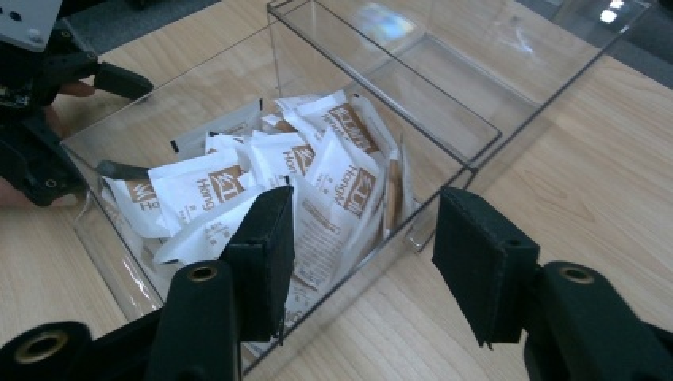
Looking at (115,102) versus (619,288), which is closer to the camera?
(619,288)

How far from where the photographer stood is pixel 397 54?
34.8 cm

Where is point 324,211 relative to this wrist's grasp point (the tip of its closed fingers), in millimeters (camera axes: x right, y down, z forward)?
(-15, 3, 79)

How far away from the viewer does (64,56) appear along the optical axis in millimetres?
255

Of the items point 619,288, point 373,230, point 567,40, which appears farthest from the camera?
point 567,40

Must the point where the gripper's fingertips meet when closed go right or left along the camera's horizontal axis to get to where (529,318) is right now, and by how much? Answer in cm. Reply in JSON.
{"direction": "right", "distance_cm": 3.2}

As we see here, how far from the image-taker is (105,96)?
1.035 ft

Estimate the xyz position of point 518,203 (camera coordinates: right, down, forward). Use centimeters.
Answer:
(14.3, 1.0, 26.8)

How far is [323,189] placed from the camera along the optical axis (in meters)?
0.202

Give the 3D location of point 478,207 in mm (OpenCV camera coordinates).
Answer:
(36, 4, 87)

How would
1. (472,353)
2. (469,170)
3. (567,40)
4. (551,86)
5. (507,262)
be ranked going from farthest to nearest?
1. (551,86)
2. (567,40)
3. (472,353)
4. (469,170)
5. (507,262)

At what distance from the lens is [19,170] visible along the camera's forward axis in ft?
0.659

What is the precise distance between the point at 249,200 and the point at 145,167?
0.080 metres

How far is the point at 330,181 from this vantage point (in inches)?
8.07

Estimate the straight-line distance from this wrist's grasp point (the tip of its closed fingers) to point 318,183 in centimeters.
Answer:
9.1

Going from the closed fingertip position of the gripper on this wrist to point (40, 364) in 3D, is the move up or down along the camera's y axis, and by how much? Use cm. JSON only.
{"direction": "down", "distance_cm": 1.7}

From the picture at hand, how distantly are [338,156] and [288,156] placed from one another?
0.101 ft

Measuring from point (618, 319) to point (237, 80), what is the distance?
24.6 centimetres

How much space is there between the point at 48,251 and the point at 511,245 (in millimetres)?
297

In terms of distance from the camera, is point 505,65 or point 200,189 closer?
point 200,189

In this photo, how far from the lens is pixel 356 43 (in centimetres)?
20.3

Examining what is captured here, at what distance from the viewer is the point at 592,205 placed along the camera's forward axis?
26.8 cm

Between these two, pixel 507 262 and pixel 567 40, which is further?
pixel 567 40

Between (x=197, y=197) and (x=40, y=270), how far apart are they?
14.5cm

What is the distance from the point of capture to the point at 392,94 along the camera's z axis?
0.663ft

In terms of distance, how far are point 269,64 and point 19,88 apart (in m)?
0.155

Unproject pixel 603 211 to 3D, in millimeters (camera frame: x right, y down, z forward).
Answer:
(209, 16, 266)
